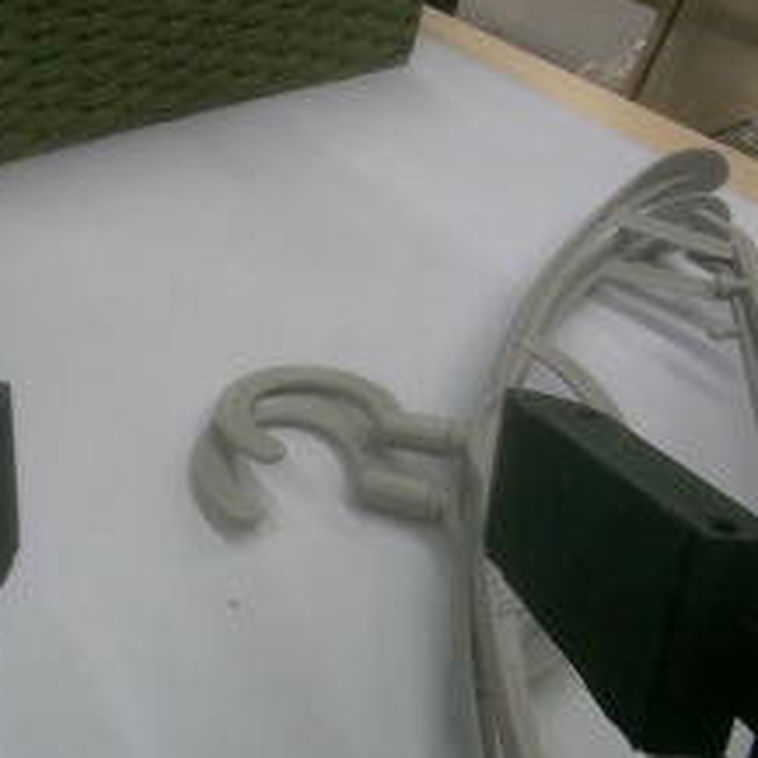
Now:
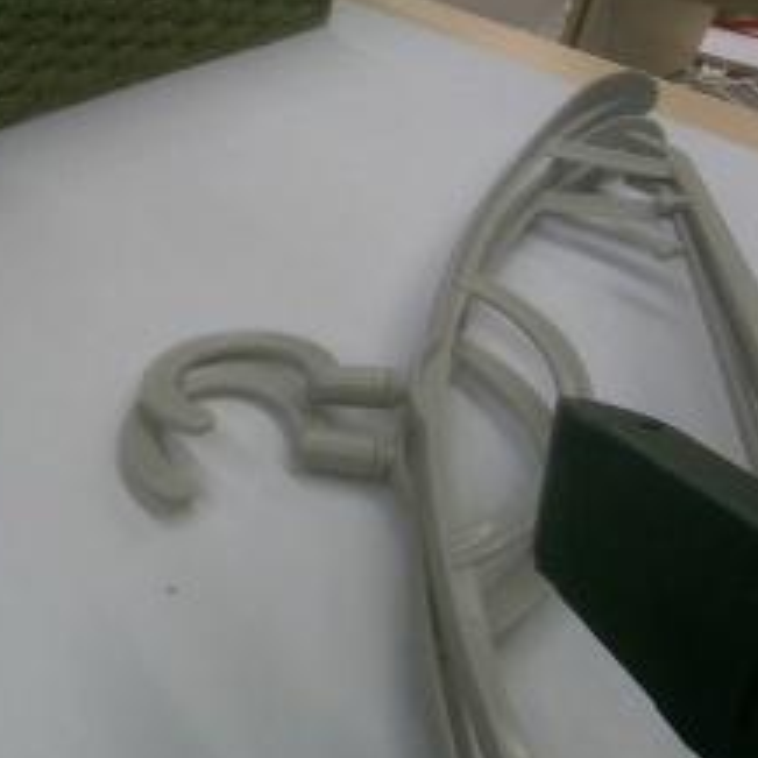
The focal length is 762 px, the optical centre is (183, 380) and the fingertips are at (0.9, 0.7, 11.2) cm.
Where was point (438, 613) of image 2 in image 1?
[480, 653]
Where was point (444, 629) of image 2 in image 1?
[485, 669]
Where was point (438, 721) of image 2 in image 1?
[472, 755]
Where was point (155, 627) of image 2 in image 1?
[217, 637]
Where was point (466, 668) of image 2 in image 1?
[503, 708]
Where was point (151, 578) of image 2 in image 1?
[216, 592]
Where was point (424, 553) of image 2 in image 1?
[470, 597]
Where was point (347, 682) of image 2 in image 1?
[390, 709]
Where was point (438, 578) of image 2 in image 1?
[482, 621]
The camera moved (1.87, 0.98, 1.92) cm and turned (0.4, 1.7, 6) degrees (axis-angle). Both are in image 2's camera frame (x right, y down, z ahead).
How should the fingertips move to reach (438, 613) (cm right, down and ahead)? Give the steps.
In image 1: (480, 653)
Lens distortion: small
Without the rotation = (480, 653) rotated by (-0.4, -1.7, -6) degrees = (482, 625)
Shift in x = 482 - 438 = 44 px
Pixels from centre = 482 - 183 = 299 px
Depth = (focal length * move right - pixels from centre * move ahead) / shift = (762 * 1.87 - 299 * 1.92) / 44 = (1424.94 - 574.08) / 44 = 850.86 / 44 = 19.3 cm
Right of the camera = (x - centre x) * depth / focal length = (438 - 183) * 19.3 / 762 = 6.5 cm
Down from the camera = (y - centre y) * depth / focal length = (613 - 380) * 19.3 / 762 = 5.9 cm
From the fingertips = (right, down, depth) - fingertips = (6.5, 5.9, 19.3) - (0.9, 0.7, 11.2) = (5.6, 5.2, 8.1) cm
Is that point where the fingertips would close? no
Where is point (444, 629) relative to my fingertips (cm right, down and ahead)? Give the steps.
In image 1: (485, 669)
Lens distortion: small
Without the rotation = (485, 669) rotated by (-0.4, -1.7, -6) degrees = (488, 640)
Shift in x = 488 - 444 = 44 px
Pixels from centre = 488 - 183 = 305 px
Depth = (focal length * move right - pixels from centre * move ahead) / shift = (762 * 1.87 - 305 * 1.92) / 44 = (1424.94 - 585.6) / 44 = 839.34 / 44 = 19.1 cm
Right of the camera = (x - centre x) * depth / focal length = (444 - 183) * 19.1 / 762 = 6.5 cm
Down from the camera = (y - centre y) * depth / focal length = (629 - 380) * 19.1 / 762 = 6.2 cm
From the fingertips = (right, down, depth) - fingertips = (6.5, 6.2, 19.1) - (0.9, 0.7, 11.2) = (5.6, 5.5, 7.9) cm
Is that point where the fingertips would close? no
